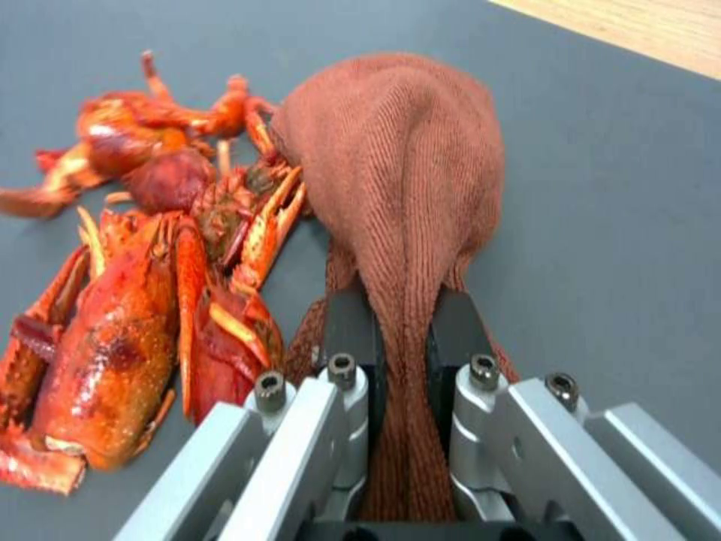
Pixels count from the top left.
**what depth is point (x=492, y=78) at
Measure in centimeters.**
24.9cm

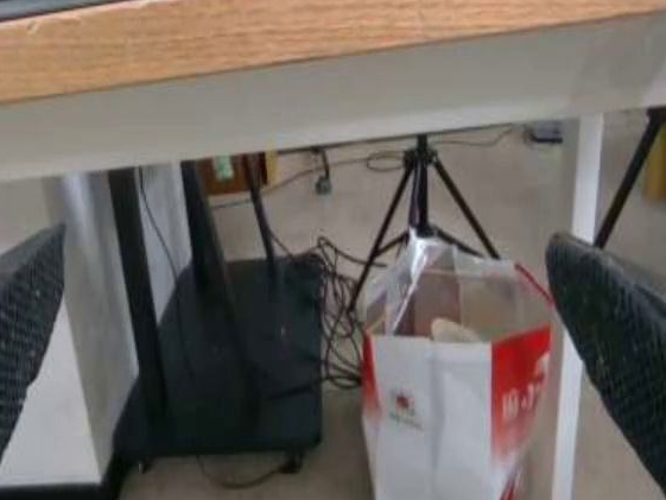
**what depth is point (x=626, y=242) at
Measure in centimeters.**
176.7cm

